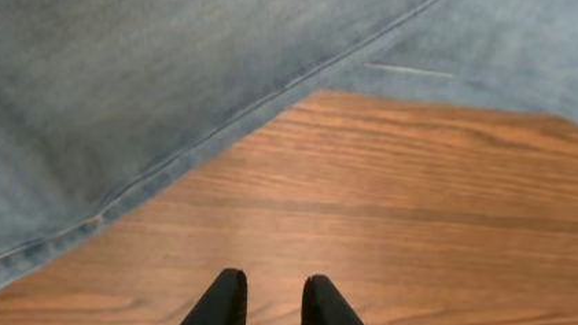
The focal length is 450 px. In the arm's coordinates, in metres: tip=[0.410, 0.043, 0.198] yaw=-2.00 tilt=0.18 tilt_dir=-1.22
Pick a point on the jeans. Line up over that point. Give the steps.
Jeans: pixel (85, 28)
Going straight down, the gripper lands at: (234, 84)
Error right in the image ≈ -0.088 m
Error up in the image ≈ 0.036 m
Image right, in the arm's axes = (cos(yaw), sin(yaw)) = (cos(-2.00), sin(-2.00)) = (-0.416, -0.909)
Image up, in the arm's axes = (-sin(yaw), cos(yaw)) = (0.909, -0.416)
Move = error right × image right + error up × image up = -0.088 × (-0.416, -0.909) + 0.036 × (0.909, -0.416) = (0.069, 0.065) m
Target = tip + move = (0.410, 0.043) + (0.069, 0.065) = (0.479, 0.108) m
Distance to move = √(0.069² + 0.065²) = 0.095 m
Lined up before the move (within 0.02 m)? 0.095 ≥ 0.02, so no
